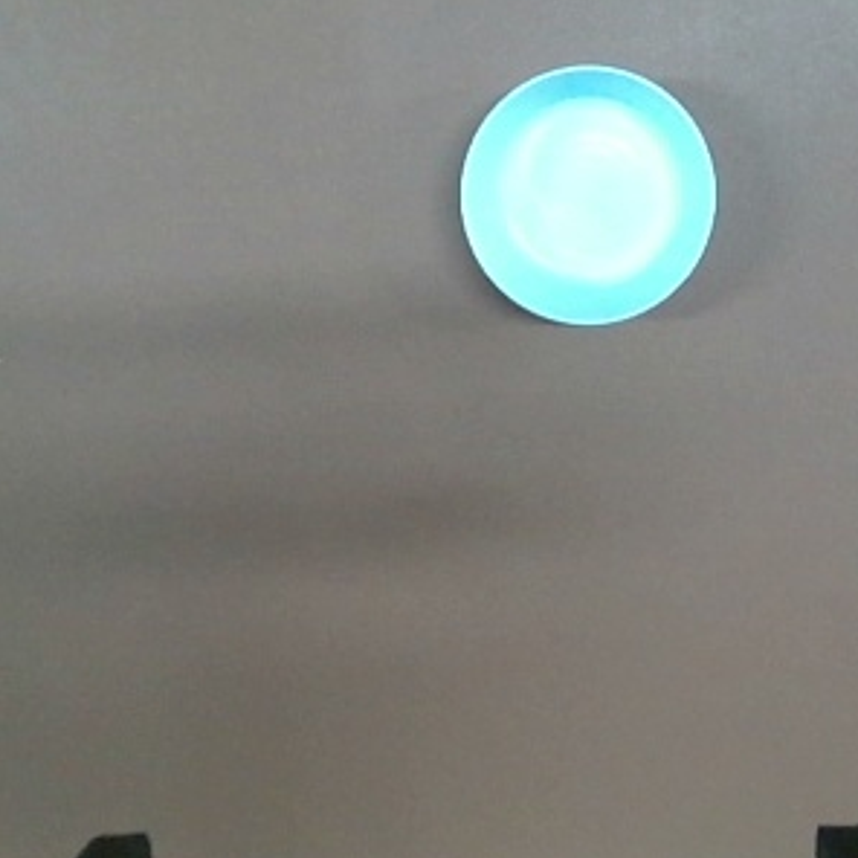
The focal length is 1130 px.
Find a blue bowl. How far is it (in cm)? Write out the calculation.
Position in the image: (589, 172)
Edge pixels: (588, 68), (588, 323)
Size in pixels = 323 - 68 = 255 px
Actual size ≈ 12.1 cm
Distance from the camera = focal length × actual size / size in pixels = 1130 × 12.1 / 255 = 53.6 cm
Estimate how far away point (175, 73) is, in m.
0.557
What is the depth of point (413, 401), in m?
0.596
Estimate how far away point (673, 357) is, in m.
0.582
